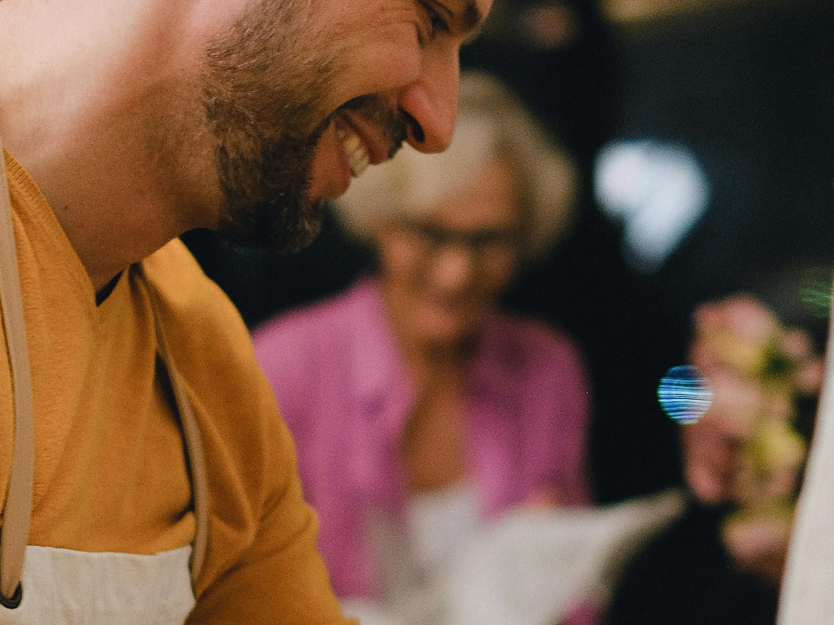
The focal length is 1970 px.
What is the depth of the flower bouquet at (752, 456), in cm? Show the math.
Endpoints: (766, 304), (732, 557)
Physical span ≈ 31.8 cm
Span in the image = √((766 - 732)² + (557 - 304)²) = 255 px
Distance = focal length × physical span / span in the image = 1970 × 31.8 / 255 = 245.7 cm
